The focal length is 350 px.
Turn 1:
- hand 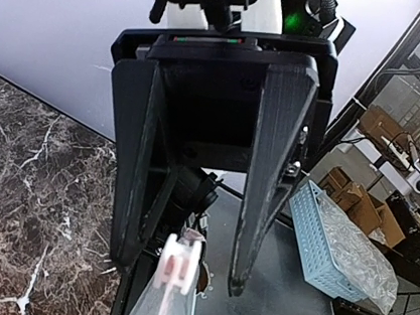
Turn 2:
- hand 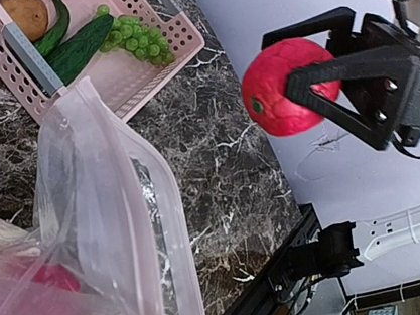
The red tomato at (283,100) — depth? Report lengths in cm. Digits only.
20.6

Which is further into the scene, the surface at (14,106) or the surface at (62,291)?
surface at (14,106)

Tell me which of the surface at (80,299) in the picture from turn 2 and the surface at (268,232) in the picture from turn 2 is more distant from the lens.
surface at (268,232) in the picture from turn 2

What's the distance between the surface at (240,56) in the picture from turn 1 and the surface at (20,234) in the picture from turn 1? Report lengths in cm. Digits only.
42.6

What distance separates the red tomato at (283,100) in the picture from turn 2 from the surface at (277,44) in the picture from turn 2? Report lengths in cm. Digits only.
4.0

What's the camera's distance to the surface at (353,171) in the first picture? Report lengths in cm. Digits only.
356.2

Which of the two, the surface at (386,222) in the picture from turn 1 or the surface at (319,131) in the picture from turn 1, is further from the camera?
surface at (386,222) in the picture from turn 1

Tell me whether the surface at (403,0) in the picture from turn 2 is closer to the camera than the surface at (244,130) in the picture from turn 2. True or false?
True.

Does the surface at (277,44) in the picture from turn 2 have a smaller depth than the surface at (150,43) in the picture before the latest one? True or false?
False.

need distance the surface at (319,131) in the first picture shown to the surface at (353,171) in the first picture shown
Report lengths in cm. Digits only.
372.3

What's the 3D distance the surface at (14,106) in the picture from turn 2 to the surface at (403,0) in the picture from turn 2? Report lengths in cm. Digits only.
36.5

